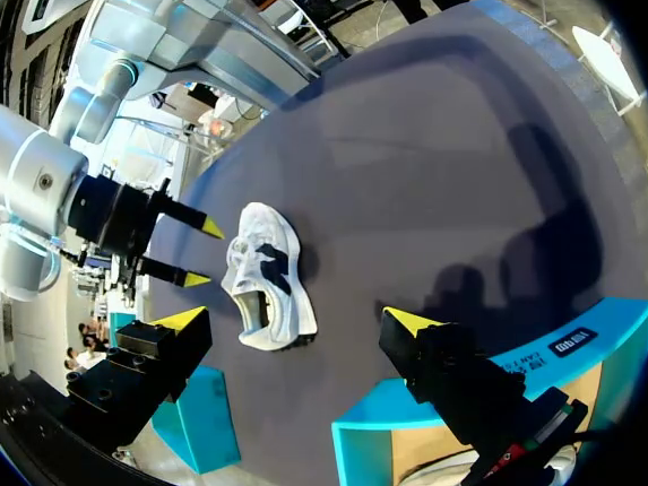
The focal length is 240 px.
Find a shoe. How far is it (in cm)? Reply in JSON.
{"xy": [261, 283], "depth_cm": 35.5}
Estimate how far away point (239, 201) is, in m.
0.601
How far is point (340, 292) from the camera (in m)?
0.363
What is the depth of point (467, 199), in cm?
26.6
